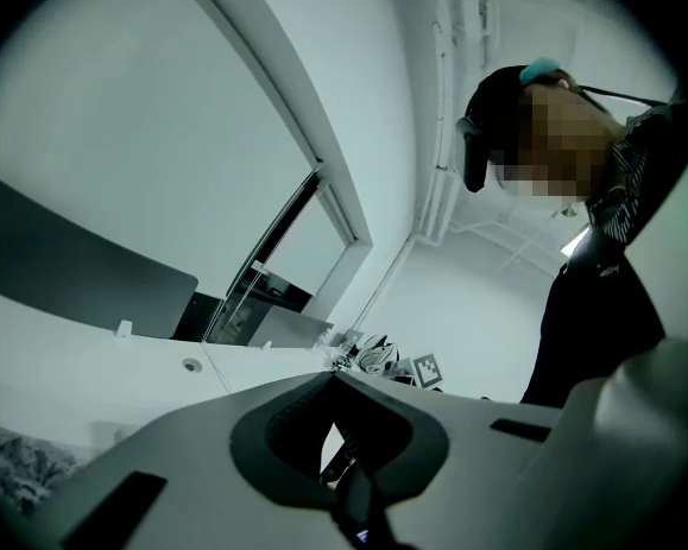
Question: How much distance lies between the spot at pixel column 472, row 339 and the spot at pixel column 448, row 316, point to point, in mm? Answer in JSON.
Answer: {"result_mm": 482}

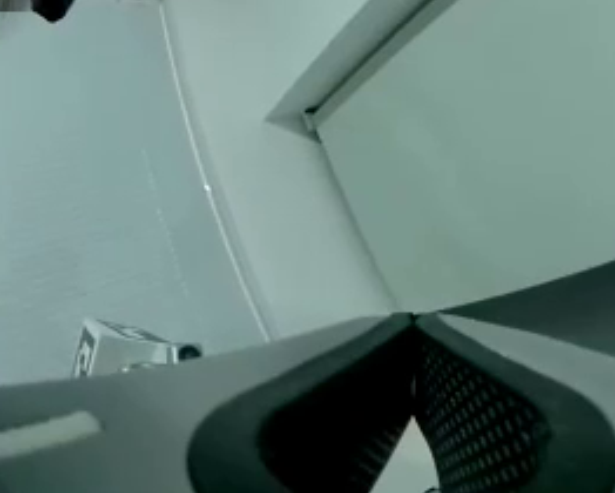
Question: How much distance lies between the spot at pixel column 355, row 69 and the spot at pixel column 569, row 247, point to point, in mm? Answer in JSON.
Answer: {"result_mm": 808}

